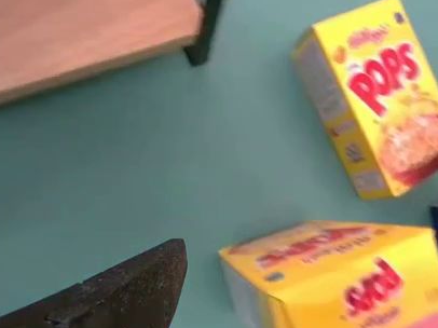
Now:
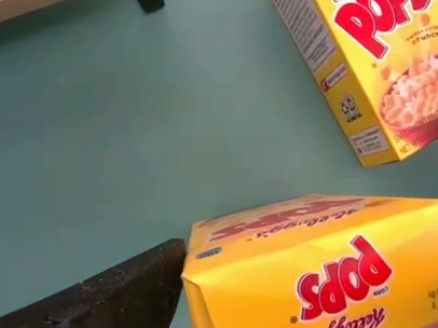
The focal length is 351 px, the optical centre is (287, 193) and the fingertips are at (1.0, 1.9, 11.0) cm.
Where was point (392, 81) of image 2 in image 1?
[389, 134]
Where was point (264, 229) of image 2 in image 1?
[305, 256]
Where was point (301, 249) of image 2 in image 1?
[343, 270]
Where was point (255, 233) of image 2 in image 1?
[300, 260]
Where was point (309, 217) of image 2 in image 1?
[335, 245]
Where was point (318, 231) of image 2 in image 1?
[351, 257]
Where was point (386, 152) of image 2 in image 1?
[383, 189]
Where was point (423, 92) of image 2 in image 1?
[412, 144]
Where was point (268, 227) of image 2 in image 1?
[306, 254]
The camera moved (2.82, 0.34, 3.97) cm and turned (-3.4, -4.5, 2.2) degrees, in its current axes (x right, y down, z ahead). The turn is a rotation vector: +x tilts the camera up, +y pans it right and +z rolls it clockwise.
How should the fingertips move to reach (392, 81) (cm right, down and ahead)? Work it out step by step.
In image 1: (389, 134)
Lens distortion: small
With the camera's turn undone = (389, 134) rotated by (3.4, 4.5, -2.2) degrees = (418, 106)
Shift in x = 418 - 392 = 26 px
Pixels from centre = 418 - 287 = 131 px
Depth = (focal length * move right - pixels from centre * move ahead) / shift = (351 * 2.82 - 131 * 3.97) / 26 = (989.82 - 520.07) / 26 = 469.75 / 26 = 18.1 cm
Right of the camera = (x - centre x) * depth / focal length = (392 - 287) * 18.1 / 351 = 5.4 cm
Down from the camera = (y - centre y) * depth / focal length = (81 - 193) * 18.1 / 351 = -5.8 cm
Offset = (right, down, depth) - fingertips = (5.4, -5.8, 18.1) - (1.0, 1.9, 11.0) = (4.4, -7.7, 7.1) cm
Would closing now pinch that exact spot? no
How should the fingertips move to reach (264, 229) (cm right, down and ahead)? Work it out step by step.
In image 1: (305, 256)
Lens distortion: small
With the camera's turn undone = (305, 256) rotated by (3.4, 4.5, -2.2) degrees = (335, 234)
Shift in x = 335 - 264 = 71 px
Pixels from centre = 335 - 287 = 48 px
Depth = (focal length * move right - pixels from centre * move ahead) / shift = (351 * 2.82 - 48 * 3.97) / 71 = (989.82 - 190.56) / 71 = 799.26 / 71 = 11.3 cm
Right of the camera = (x - centre x) * depth / focal length = (264 - 287) * 11.3 / 351 = -0.7 cm
Down from the camera = (y - centre y) * depth / focal length = (229 - 193) * 11.3 / 351 = 1.2 cm
Offset = (right, down, depth) - fingertips = (-0.7, 1.2, 11.3) - (1.0, 1.9, 11.0) = (-1.7, -0.7, 0.3) cm
Would closing now pinch that exact spot? maybe
